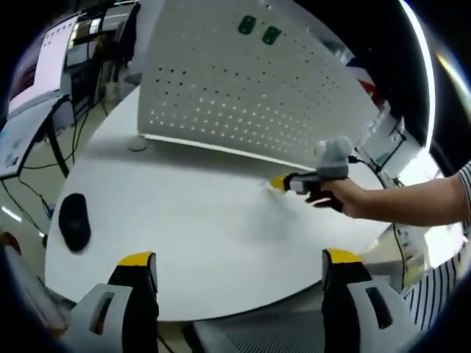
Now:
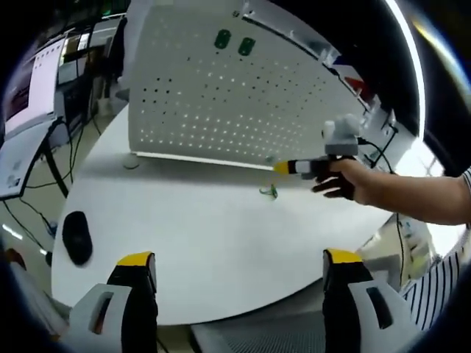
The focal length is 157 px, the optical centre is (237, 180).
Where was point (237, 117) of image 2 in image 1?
[254, 106]
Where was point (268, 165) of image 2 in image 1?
[279, 158]
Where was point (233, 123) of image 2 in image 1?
[249, 112]
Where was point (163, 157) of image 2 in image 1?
[172, 142]
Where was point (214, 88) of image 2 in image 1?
[233, 74]
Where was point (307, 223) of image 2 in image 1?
[314, 221]
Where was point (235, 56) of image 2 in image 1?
[259, 44]
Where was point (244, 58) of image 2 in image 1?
[268, 47]
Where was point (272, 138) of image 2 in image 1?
[287, 131]
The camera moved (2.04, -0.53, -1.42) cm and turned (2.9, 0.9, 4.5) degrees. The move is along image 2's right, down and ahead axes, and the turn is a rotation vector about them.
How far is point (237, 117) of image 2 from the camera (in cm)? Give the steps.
Match in image 1: (254, 106)
Lens distortion: too large to triangulate
Estimated depth: about 35.7 cm
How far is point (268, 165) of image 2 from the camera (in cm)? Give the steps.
Match in image 1: (279, 158)
Lens distortion: small
Corrected for the turn = (279, 158) rotated by (-2.9, -0.9, -4.5) degrees = (275, 163)
Parallax in x = 275 - 268 = 7 px, too small to triangulate
Estimated depth: about 50.7 cm
